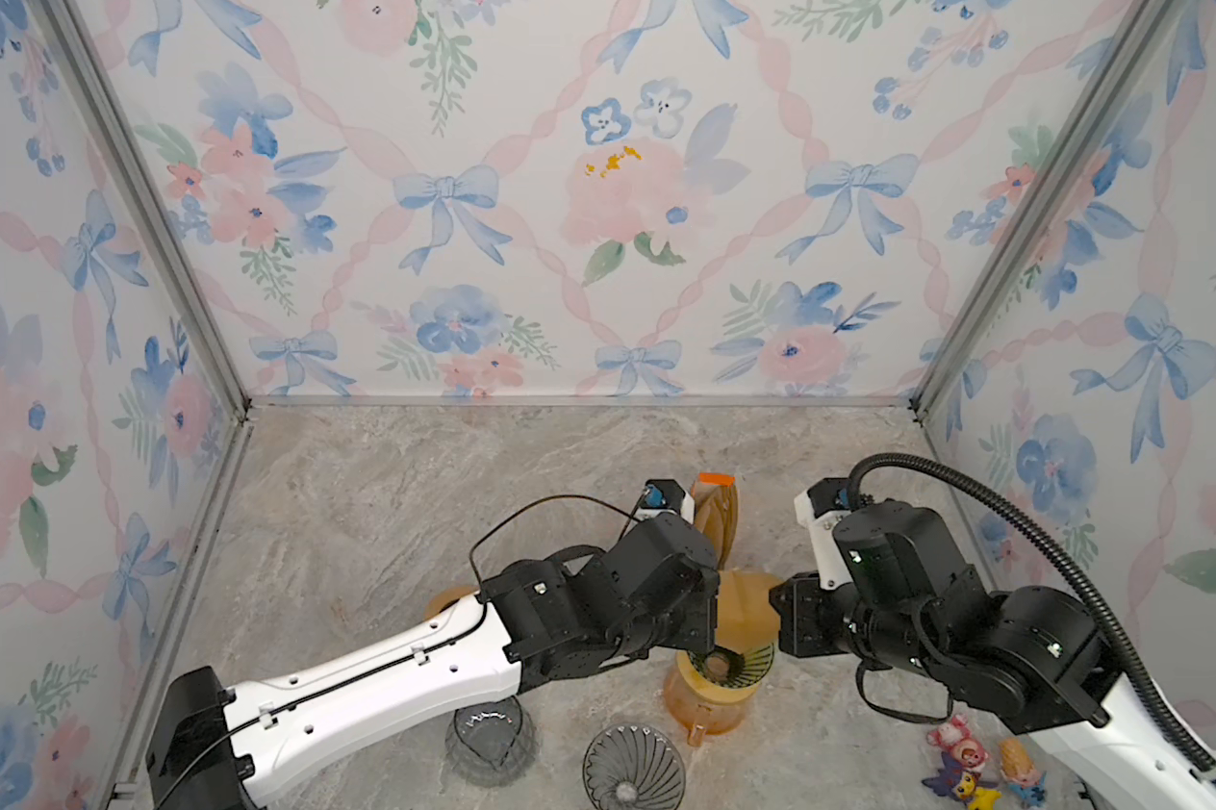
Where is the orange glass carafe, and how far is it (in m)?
(701, 707), 0.834 m
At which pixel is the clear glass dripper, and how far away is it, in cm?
(637, 778), 82.3 cm
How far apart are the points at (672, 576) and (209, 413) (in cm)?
96.6
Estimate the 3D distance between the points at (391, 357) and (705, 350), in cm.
53.4
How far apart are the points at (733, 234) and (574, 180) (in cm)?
25.1
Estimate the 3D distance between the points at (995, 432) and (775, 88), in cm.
61.9
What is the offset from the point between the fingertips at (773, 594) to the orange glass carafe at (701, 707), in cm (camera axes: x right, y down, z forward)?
-4.0, 15.4, 13.4
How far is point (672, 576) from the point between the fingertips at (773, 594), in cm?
22.9
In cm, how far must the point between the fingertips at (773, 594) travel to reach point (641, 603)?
22.9
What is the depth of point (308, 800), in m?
0.830
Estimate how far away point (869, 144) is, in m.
0.948
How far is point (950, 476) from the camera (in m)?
0.468
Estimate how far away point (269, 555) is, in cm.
104.3
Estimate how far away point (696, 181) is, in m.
0.993
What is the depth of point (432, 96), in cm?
90.3
